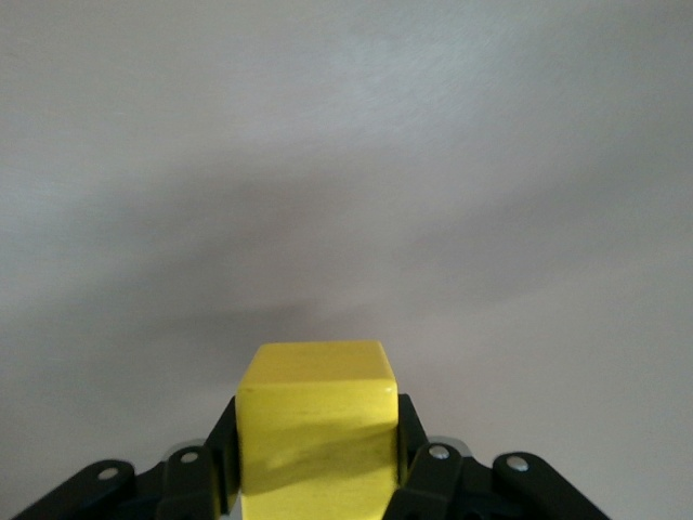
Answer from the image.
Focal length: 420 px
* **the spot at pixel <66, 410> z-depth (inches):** 11.1
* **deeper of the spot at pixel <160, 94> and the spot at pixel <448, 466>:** spot at pixel <160, 94>
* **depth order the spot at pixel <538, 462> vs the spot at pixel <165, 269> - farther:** spot at pixel <165, 269>
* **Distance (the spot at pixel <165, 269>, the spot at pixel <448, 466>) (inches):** 8.3
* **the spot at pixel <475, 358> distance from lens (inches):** 11.5
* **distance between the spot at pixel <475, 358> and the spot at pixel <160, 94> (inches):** 10.2
